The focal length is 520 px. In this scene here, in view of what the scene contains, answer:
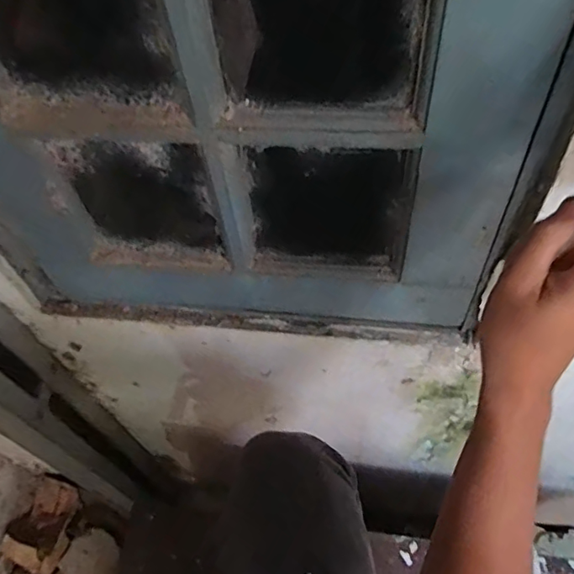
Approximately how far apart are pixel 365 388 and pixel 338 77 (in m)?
0.473

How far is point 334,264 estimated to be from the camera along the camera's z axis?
568 mm

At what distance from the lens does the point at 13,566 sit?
1451 mm

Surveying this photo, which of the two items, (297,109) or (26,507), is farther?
(26,507)

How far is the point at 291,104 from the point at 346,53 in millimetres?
58

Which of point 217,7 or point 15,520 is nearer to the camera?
point 217,7

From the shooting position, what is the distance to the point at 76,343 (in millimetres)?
744

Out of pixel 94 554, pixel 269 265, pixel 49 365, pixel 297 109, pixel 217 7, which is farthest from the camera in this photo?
pixel 94 554

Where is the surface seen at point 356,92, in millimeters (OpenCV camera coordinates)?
(53, -146, 399)

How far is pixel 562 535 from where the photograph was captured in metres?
1.252

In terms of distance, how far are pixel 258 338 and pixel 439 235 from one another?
0.918ft

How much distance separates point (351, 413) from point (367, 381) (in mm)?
106

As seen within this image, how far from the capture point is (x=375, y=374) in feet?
2.315

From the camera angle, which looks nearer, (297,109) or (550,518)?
(297,109)

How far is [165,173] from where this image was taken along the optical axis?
50.1cm

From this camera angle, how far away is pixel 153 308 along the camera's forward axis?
2.201 ft

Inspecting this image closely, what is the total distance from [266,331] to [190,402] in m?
0.330

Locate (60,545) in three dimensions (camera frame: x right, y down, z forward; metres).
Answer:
(-0.629, 0.719, 1.431)

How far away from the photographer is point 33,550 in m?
1.431

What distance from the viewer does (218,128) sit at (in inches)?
16.57

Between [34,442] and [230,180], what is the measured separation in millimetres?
546

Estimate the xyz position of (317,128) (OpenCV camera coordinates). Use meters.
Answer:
(0.025, -0.128, 0.427)

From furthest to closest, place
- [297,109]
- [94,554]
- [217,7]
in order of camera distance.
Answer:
[94,554] > [297,109] > [217,7]
